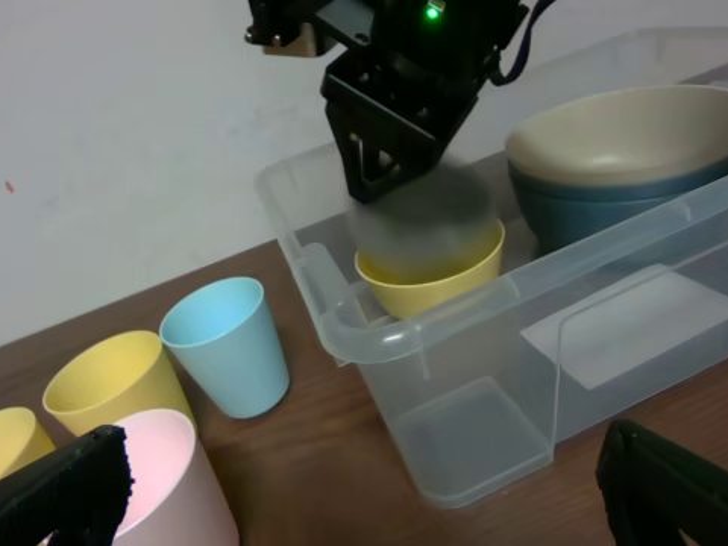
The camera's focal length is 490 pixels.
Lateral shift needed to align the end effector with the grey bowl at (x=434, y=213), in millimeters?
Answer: right: 57 millimeters
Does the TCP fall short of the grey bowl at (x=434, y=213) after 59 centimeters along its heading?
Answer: no
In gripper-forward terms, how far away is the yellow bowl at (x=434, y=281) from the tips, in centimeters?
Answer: approx. 24.9 centimeters
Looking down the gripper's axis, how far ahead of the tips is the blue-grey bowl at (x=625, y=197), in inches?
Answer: approx. 9.4 inches
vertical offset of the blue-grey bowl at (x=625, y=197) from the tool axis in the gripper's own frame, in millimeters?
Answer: down: 23 millimeters
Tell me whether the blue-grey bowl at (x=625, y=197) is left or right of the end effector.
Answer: right
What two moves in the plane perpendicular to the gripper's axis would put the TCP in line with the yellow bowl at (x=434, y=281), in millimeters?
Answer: right: 58 millimeters, down: 90 millimeters
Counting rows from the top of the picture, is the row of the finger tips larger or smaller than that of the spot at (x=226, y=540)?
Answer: smaller
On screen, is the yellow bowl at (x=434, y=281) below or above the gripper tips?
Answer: above
